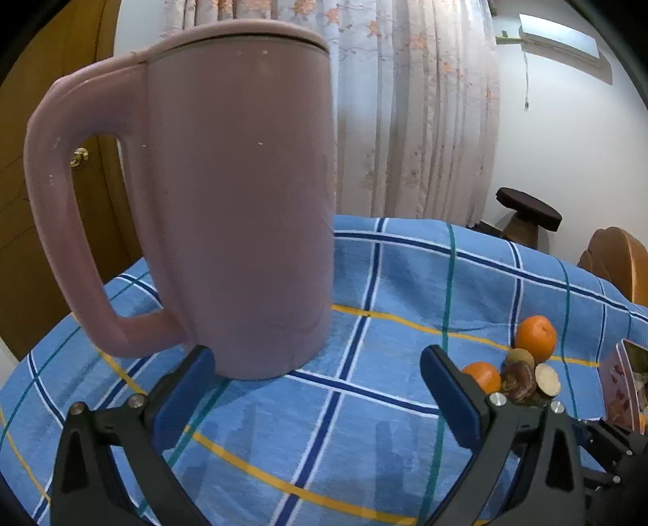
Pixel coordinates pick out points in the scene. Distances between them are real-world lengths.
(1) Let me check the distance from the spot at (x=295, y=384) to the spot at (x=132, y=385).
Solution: 0.134 metres
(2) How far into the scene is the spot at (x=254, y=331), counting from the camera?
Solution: 0.141 metres
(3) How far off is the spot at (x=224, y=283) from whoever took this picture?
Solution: 0.119 metres
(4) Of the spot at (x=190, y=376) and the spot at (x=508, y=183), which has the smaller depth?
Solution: The spot at (x=190, y=376)
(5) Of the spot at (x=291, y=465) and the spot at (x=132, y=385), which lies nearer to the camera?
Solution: The spot at (x=291, y=465)
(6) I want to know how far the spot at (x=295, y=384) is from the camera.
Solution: 0.165 metres
